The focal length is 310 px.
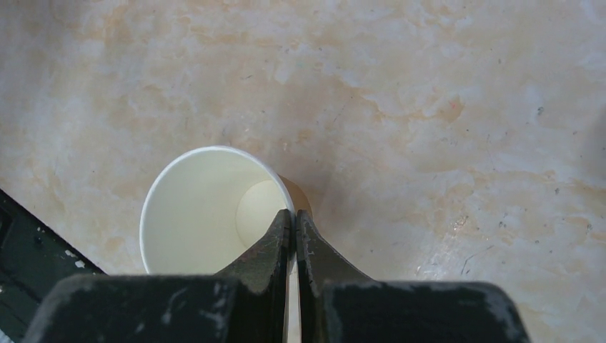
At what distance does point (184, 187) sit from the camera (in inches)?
7.07

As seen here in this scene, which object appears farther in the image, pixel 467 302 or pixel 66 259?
pixel 66 259

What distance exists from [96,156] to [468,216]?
34.0cm

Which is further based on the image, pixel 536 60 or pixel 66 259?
pixel 66 259

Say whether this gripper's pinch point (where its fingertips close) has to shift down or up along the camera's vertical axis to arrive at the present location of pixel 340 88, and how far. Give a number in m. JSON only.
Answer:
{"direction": "up", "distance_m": 0.088}

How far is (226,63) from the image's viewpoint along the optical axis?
10.73 inches

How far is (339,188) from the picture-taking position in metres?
0.245

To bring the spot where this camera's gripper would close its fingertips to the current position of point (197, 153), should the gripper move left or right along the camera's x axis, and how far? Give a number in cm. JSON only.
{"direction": "left", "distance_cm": 5.0}

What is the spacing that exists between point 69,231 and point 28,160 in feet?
0.308

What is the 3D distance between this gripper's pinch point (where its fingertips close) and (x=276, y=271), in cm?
7.0

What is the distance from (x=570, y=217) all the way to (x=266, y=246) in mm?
221

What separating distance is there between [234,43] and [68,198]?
0.230 meters

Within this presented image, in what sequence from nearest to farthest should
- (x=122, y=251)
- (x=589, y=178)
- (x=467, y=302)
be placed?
(x=467, y=302) < (x=589, y=178) < (x=122, y=251)

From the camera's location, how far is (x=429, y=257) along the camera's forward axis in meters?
0.227

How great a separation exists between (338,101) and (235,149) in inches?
4.71

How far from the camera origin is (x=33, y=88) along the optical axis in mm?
328

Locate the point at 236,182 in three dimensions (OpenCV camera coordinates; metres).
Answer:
(-0.047, 0.006, 0.218)

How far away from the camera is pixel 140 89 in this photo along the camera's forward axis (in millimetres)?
294

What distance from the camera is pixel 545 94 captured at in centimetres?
21.2

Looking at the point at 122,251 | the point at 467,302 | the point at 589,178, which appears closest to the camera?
the point at 467,302

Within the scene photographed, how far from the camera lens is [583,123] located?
0.677 ft

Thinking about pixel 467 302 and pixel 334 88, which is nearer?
pixel 467 302

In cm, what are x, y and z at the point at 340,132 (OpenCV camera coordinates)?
(3.0, -3.3, 24.6)

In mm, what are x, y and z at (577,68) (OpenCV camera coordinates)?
(187, -71, 208)

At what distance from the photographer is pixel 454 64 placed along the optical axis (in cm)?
22.7

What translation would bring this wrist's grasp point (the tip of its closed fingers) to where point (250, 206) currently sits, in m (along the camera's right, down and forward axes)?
(-0.037, 0.005, 0.091)

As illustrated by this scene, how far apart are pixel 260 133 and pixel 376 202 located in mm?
112
